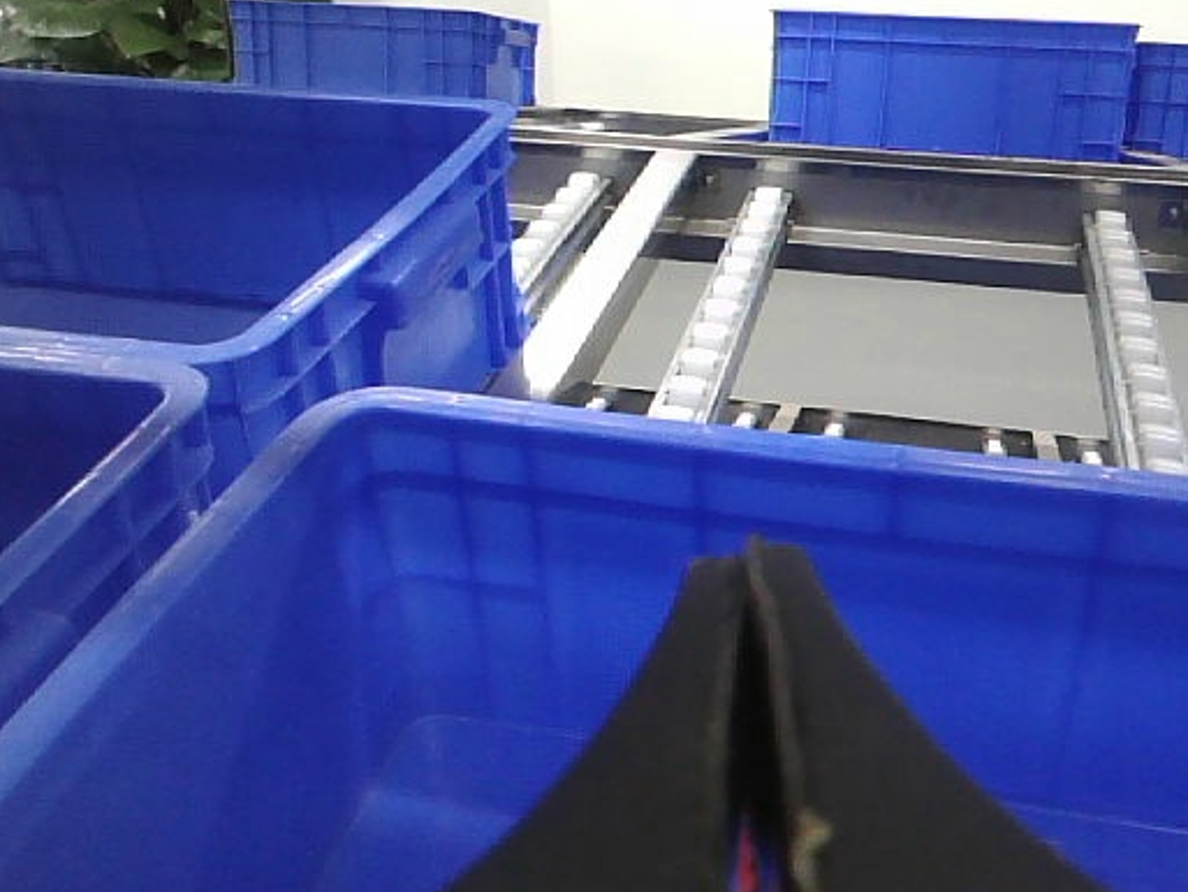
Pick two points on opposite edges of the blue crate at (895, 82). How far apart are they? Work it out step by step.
Real size: about 36.5 cm
Edges: (775, 74), (1126, 93)
Size in pixels = sqrt((1126 - 775)^2 + (93 - 74)^2) = 352 px
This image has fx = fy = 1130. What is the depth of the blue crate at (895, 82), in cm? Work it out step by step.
Distance = focal length * real size / size in pixels = 1130 * 36.5 / 352 = 117.2 cm
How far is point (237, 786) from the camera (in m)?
0.360
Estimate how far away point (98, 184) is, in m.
0.757
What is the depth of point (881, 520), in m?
0.383
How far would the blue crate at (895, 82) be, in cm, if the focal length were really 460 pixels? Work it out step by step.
Distance = focal length * real size / size in pixels = 460 * 36.5 / 352 = 47.7 cm
